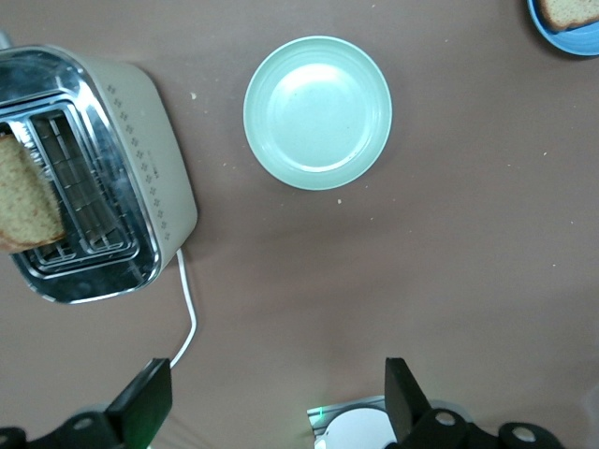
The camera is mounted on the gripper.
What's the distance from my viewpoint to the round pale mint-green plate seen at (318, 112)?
50cm
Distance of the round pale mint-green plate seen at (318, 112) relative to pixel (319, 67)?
6cm
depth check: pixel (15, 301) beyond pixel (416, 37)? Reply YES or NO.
YES
